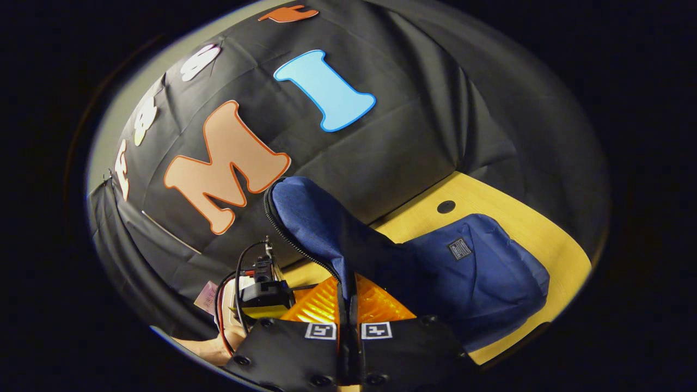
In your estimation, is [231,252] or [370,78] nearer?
[370,78]

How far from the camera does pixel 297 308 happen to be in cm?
8.1

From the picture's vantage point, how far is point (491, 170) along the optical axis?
441 millimetres

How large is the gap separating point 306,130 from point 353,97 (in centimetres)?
15.0

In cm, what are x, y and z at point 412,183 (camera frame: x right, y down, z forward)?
(18.6, -5.6, 48.1)

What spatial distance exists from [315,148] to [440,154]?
0.359m

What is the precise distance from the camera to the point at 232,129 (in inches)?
13.99

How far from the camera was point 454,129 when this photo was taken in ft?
1.363

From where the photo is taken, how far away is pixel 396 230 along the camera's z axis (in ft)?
1.551

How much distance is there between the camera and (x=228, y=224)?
45.9cm

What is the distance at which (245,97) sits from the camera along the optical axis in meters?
0.329

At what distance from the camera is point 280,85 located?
1.098 ft

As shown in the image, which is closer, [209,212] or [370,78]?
[370,78]

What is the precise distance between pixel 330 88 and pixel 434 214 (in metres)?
0.464

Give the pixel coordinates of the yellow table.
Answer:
[544, 228]

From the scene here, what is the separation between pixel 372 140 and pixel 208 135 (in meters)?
0.464

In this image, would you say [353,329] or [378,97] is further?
[378,97]

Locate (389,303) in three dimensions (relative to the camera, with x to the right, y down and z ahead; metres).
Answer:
(0.025, 0.072, 0.089)
